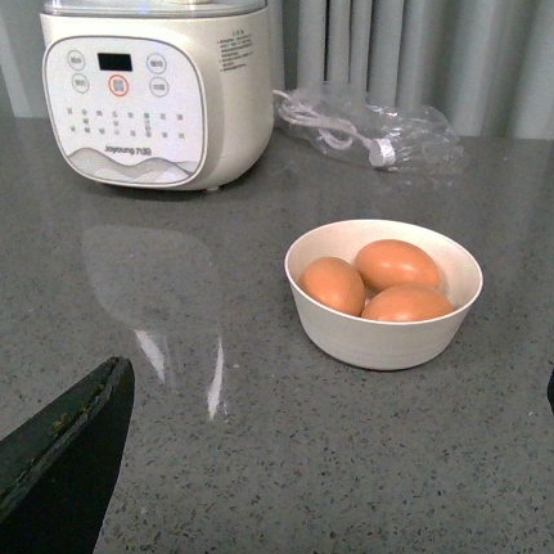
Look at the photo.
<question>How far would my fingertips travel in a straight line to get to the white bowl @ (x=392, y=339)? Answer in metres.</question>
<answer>0.181 m</answer>
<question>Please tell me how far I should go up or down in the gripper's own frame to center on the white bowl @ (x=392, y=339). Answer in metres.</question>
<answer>down 0.106 m</answer>
